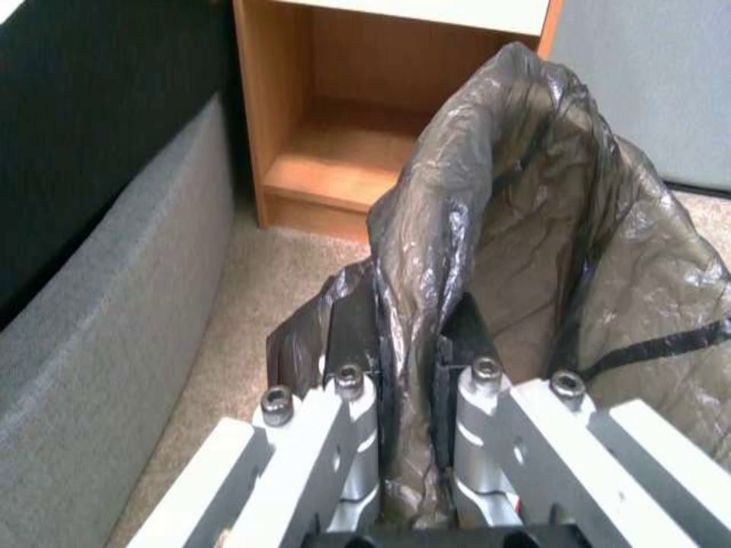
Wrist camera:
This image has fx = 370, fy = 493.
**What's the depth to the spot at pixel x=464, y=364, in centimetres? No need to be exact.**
~10 cm

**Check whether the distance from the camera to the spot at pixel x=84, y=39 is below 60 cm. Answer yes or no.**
yes

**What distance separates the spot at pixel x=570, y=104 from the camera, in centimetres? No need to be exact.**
~16 cm

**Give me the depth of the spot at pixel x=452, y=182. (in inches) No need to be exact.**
~5 in

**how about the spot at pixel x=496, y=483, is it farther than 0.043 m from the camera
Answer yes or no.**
yes

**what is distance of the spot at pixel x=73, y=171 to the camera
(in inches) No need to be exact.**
~11 in

